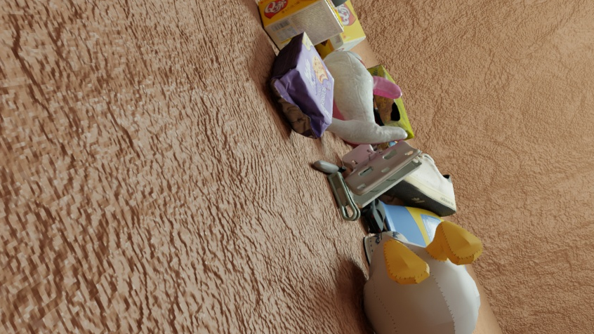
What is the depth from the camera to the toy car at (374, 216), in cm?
108.8
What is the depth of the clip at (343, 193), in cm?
93.5
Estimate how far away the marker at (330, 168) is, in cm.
93.7
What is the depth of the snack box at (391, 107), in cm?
125.8
